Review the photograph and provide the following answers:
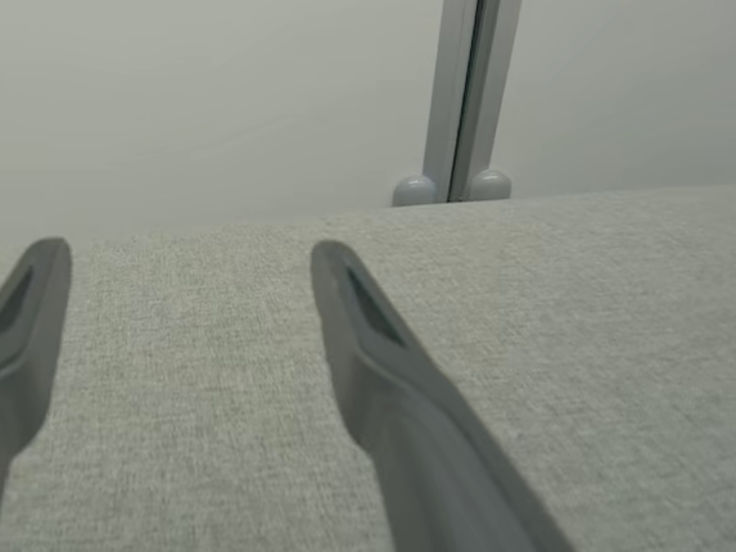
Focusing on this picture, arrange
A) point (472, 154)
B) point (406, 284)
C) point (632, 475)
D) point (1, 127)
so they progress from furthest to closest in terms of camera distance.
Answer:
point (472, 154) > point (1, 127) > point (406, 284) > point (632, 475)

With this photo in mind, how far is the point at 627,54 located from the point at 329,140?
27.4cm

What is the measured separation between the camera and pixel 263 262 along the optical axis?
255 millimetres

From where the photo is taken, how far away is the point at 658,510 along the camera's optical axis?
165 mm

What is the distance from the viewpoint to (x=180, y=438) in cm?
16.8

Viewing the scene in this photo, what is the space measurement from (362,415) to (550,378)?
12.7 centimetres

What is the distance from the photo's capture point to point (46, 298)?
0.262 ft

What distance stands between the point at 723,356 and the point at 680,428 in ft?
0.136

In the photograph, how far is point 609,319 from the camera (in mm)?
232

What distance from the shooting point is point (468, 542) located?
0.068 m

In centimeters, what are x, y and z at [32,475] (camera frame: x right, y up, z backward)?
(-8.4, -5.2, -15.2)

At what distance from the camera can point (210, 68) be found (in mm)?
509

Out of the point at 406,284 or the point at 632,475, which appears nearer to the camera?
the point at 632,475

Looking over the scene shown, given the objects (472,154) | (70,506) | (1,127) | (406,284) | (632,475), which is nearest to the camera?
(70,506)

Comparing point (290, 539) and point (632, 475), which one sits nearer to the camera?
point (290, 539)

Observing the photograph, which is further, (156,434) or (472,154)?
(472,154)

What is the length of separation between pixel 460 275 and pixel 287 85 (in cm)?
34.3

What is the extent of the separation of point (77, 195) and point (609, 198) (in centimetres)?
43.2

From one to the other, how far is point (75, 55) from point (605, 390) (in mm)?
460

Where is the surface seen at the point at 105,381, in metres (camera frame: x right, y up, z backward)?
(-0.079, -0.033, -0.185)

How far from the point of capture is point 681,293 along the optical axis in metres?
0.249

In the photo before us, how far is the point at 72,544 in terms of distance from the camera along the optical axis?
13.8 centimetres

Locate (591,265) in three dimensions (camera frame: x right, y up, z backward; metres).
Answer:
(0.083, 0.006, -0.266)
